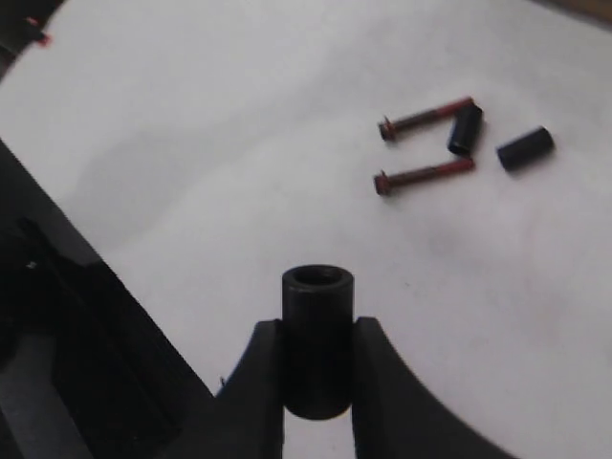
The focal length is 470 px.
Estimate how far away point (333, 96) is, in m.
0.426
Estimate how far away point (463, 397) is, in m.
0.304
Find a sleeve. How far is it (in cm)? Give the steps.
Position in the image: (317, 295)
Endpoints: (318, 264), (318, 419)
Size in the image = 419 - 264 = 155 px
Actual size: about 3.7 cm
Distance from the camera = focal length * actual size / size in the image = 470 * 3.7 / 155 = 11.2 cm
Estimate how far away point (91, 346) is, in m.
0.435
